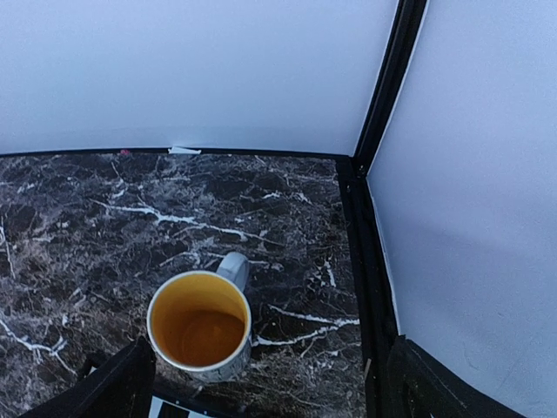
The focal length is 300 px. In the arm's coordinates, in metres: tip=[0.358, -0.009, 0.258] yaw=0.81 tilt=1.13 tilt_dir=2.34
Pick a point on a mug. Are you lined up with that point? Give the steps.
Mug: pixel (197, 313)
Spot straight below the gripper: (255, 398)
Offset right in the image ≈ -0.064 m
Offset up in the image ≈ 0.085 m
Image right, in the arm's axes = (cos(yaw), sin(yaw)) = (cos(0.81), sin(0.81)) = (0.689, 0.724)
Image up, in the arm's axes = (-sin(yaw), cos(yaw)) = (-0.724, 0.689)
Move = offset right × image right + offset up × image up = -0.064 × (0.689, 0.724) + 0.085 × (-0.724, 0.689) = (-0.106, 0.012) m
Target = tip + move = (0.358, -0.009) + (-0.106, 0.012) = (0.252, 0.003) m
Distance to move = √((-0.106)² + 0.012²) = 0.107 m
Lined up (within 0.02 m)? 0.107 ≥ 0.02, so no
